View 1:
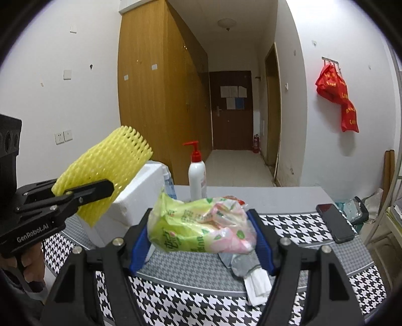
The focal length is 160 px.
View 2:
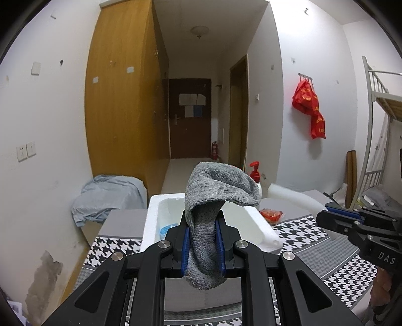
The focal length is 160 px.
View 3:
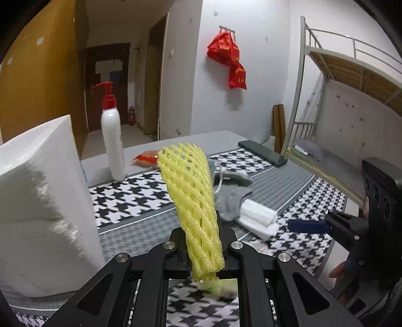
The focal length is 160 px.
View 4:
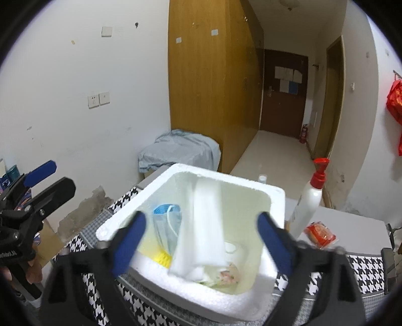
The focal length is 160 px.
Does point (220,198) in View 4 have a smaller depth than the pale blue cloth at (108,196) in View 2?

Yes

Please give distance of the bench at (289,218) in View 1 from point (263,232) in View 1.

36.0 centimetres

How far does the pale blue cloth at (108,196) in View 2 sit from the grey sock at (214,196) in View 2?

121.5 centimetres

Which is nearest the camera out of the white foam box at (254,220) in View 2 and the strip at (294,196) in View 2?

The strip

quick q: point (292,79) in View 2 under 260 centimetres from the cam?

Yes

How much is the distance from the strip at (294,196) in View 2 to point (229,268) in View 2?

11.2 centimetres

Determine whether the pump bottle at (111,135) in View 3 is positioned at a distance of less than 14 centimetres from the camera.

No

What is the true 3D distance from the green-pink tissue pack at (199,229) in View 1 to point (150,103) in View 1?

155.3 centimetres

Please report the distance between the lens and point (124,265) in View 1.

6.0 centimetres

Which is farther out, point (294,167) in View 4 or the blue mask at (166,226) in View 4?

Point (294,167) in View 4

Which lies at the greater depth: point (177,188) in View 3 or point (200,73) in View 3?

Point (200,73) in View 3

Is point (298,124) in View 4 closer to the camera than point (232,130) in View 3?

No

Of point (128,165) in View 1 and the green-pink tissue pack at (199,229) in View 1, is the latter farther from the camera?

No

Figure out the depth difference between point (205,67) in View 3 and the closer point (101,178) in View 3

83.9 centimetres

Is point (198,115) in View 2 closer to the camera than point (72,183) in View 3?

No

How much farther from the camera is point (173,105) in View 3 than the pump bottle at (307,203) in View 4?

136.9 centimetres

